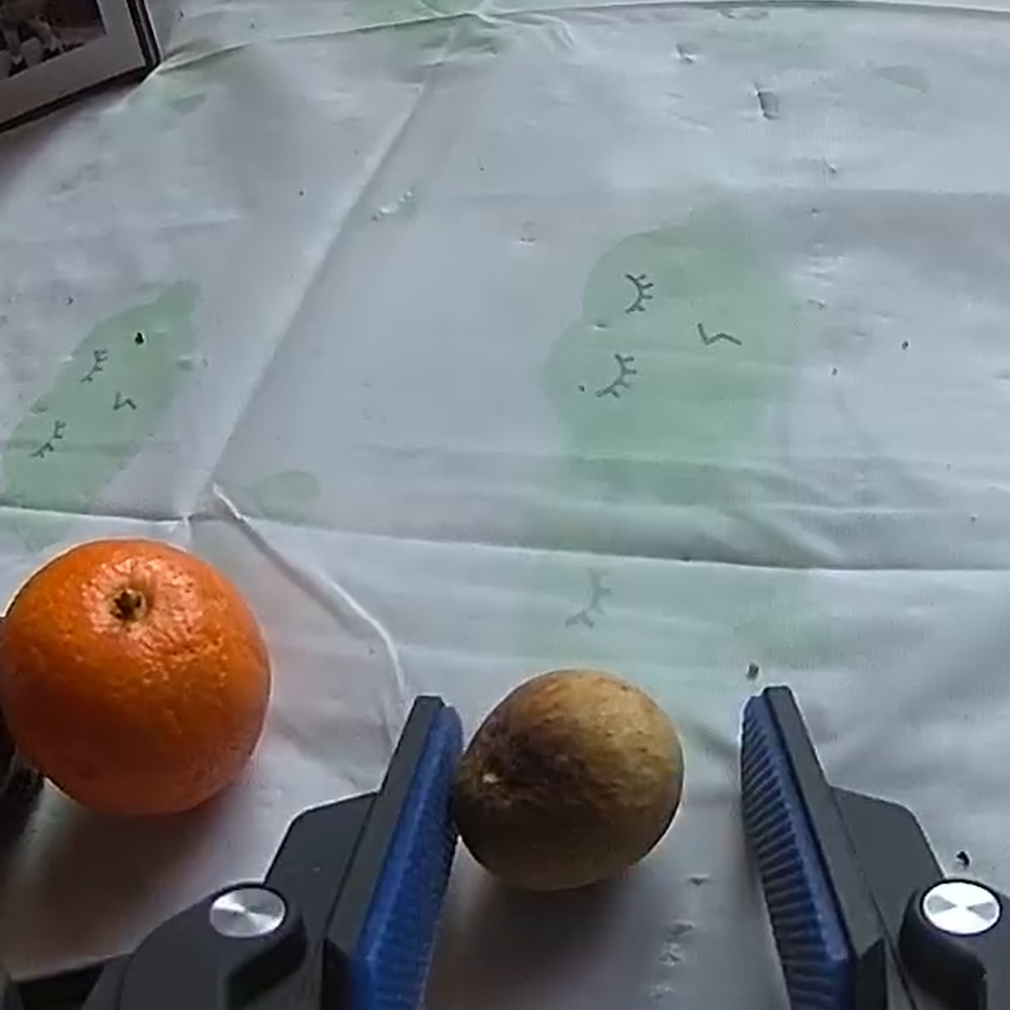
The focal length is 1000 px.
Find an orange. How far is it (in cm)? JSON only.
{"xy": [128, 646], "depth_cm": 11.6}
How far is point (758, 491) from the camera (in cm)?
15.6
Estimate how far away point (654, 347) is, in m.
0.180
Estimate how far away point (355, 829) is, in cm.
9.2
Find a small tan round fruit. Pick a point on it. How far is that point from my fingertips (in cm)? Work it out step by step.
Where the fingertips would meet: at (610, 743), depth ~ 12.9 cm
Small tan round fruit: at (570, 777), depth ~ 10.7 cm
Forward = object depth - fingertip depth = 10.7 - 12.9 = -2.2 cm
Right of the fingertips ~ -0.5 cm
Down from the fingertips ~ -0.2 cm
Total distance = sqrt(forward**2 + right**2 + down**2) = sqrt((-2.2)**2 + (-0.5)**2 + (-0.2)**2) = 2.3 cm
